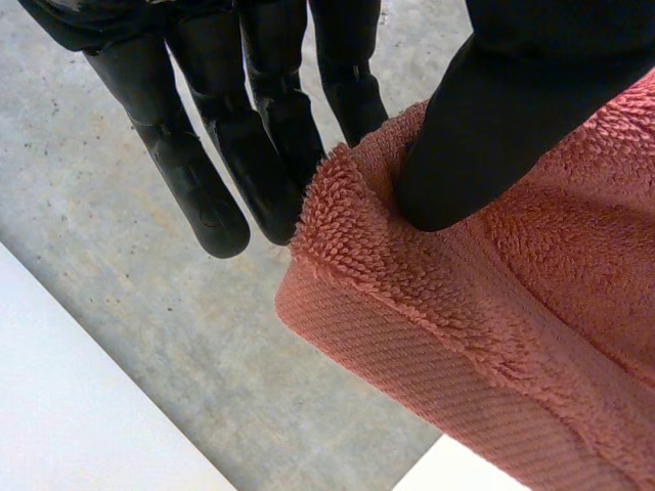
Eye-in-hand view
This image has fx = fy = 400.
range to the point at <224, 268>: 680 millimetres
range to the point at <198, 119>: 699 millimetres
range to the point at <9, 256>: 669 millimetres
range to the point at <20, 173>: 691 millimetres
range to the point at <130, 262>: 680 millimetres
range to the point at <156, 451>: 562 millimetres
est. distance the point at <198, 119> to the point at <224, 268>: 266 millimetres
